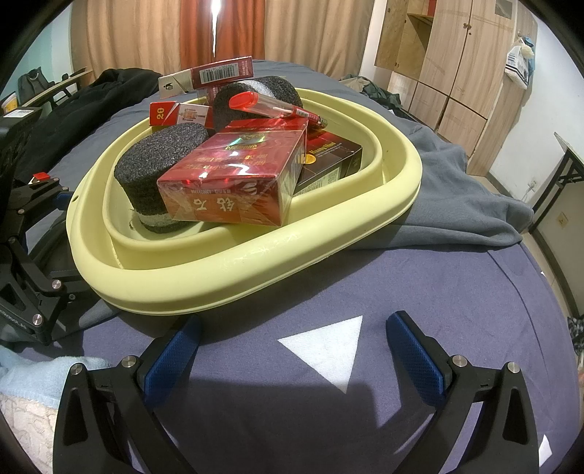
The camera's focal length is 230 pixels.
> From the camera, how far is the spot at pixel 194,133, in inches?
4.8 inches
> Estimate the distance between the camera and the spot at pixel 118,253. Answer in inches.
4.1 inches
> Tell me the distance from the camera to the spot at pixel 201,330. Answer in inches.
4.2 inches
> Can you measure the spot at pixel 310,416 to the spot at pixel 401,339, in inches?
2.3 inches
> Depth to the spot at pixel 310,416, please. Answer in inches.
3.4 inches
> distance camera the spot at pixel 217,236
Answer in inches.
3.8 inches
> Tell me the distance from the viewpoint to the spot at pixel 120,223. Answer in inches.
4.9 inches
